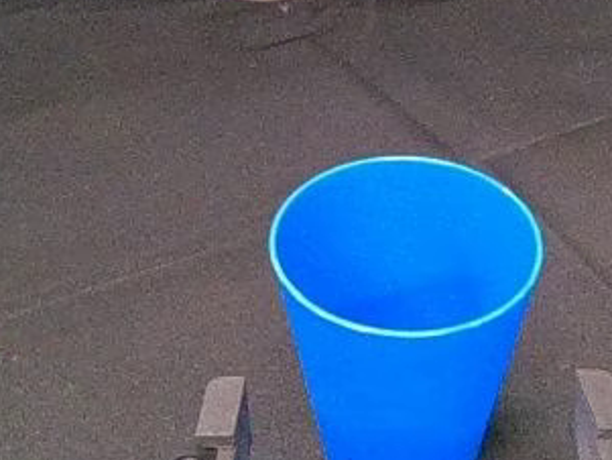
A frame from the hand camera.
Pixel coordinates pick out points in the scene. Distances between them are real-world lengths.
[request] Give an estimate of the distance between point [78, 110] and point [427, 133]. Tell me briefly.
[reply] Roughly 6.7 in.
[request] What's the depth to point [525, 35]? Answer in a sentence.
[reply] It's about 17.1 in away.
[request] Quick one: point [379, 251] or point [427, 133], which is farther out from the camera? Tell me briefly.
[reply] Point [427, 133], I'd say.
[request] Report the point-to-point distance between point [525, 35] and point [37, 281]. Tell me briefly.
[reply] Around 11.3 in, point to point.
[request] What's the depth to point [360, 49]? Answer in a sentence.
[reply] I'd estimate 17.0 in.
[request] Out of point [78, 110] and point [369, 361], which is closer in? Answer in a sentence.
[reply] Point [369, 361] sits closer.
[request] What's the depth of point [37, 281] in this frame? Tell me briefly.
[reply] Depth: 12.0 in.
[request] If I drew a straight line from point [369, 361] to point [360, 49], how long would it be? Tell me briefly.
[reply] About 11.3 in, straight-line.
